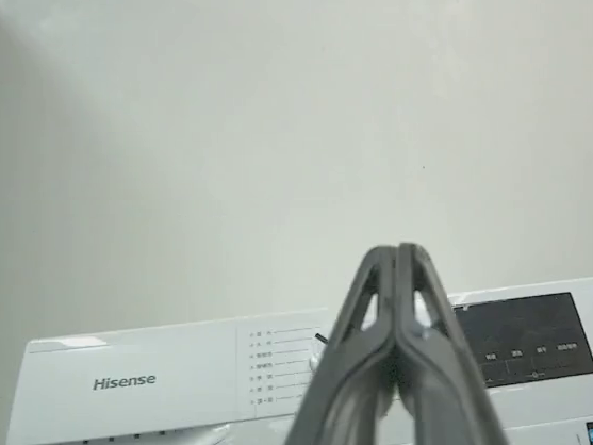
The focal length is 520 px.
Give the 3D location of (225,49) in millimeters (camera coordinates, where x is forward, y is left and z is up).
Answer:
(1016, 130, 321)

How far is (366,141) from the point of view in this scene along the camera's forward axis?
916mm

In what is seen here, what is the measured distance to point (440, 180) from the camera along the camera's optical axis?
876 mm

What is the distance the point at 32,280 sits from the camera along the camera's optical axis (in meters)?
0.94

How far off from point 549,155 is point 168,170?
0.67m

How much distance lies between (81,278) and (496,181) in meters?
0.71

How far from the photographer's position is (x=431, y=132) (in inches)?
35.53

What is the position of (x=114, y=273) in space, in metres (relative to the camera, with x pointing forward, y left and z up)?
(0.920, 0.290, -0.083)

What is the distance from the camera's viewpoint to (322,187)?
2.967 ft

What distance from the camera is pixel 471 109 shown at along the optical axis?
0.91 meters

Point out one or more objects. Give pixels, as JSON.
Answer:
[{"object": "washing machine", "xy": [135, 412]}]

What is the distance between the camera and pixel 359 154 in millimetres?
911

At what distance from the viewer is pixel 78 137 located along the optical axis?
99.9 cm
